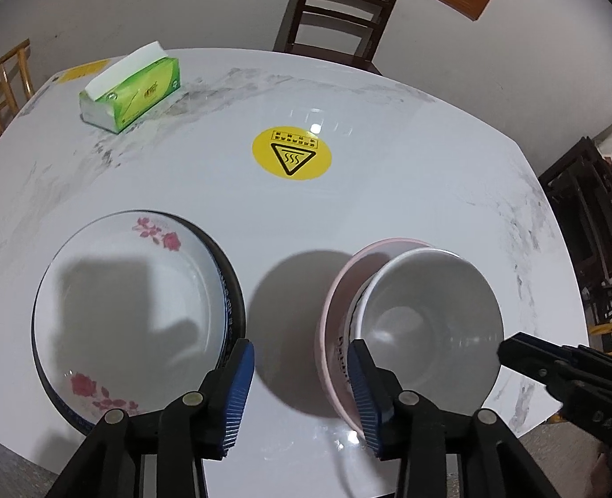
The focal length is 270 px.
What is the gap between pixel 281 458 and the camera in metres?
0.174

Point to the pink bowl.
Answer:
(341, 362)

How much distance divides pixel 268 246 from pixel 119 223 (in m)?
0.140

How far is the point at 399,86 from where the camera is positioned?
0.515m

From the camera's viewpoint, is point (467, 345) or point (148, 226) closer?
point (467, 345)

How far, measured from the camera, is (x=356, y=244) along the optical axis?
283 millimetres

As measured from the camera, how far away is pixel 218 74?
15.13 inches

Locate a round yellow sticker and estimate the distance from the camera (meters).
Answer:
(292,152), 0.323 meters

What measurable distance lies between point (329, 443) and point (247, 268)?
0.564 feet

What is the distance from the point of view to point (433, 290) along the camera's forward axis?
0.184m

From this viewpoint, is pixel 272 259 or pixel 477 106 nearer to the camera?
pixel 272 259

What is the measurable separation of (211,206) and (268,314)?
12.3 cm

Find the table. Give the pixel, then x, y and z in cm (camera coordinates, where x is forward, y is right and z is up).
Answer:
(414, 188), at (35.0, 14.8, 8.5)

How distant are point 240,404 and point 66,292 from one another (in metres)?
0.198

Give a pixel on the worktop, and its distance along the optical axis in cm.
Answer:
[392,188], 33.7 cm

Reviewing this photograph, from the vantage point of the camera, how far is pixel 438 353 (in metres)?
0.183

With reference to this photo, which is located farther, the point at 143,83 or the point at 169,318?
the point at 143,83

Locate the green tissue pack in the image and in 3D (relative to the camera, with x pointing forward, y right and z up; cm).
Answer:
(132, 92), at (26.2, -22.3, 21.2)

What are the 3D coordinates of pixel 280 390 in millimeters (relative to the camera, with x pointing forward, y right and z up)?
(201, -21, -114)

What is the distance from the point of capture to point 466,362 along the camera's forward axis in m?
0.162

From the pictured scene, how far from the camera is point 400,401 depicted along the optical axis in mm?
70

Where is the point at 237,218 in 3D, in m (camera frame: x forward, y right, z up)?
(0.264, -0.067, 0.031)
